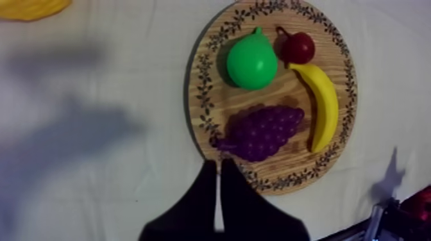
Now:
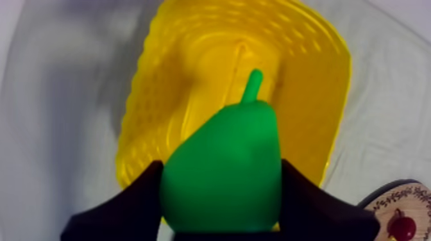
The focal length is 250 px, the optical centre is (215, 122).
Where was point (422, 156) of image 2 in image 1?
out of view
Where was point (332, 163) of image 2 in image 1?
out of view
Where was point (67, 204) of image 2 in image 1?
out of view
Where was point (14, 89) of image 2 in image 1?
out of view
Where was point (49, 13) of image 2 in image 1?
out of view
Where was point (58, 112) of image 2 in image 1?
out of view
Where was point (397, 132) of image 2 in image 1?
out of view
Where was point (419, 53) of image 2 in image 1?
out of view
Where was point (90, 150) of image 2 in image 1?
out of view
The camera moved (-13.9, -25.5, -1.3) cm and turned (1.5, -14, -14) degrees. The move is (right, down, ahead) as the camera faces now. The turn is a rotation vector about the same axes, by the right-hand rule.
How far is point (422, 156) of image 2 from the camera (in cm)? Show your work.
Match in image 1: out of view, so can't triangulate
Estimated depth ≈ 35.1 cm
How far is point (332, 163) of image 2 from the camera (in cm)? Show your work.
Match in image 1: out of view, so can't triangulate
Estimated depth ≈ 33.5 cm
